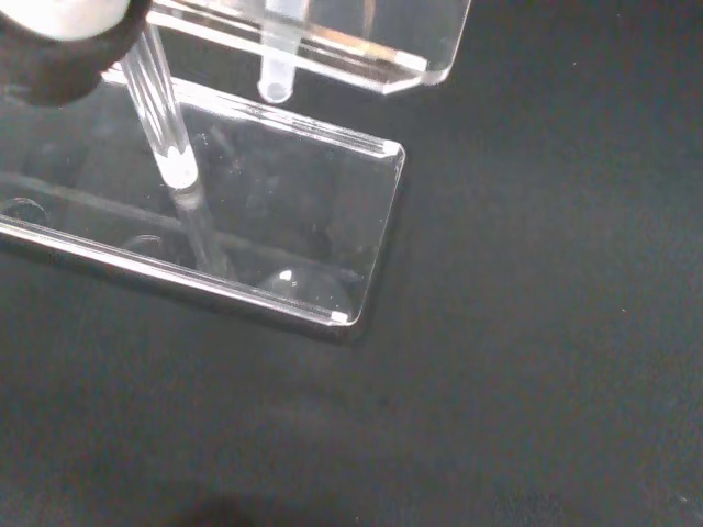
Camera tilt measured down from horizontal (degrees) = 70
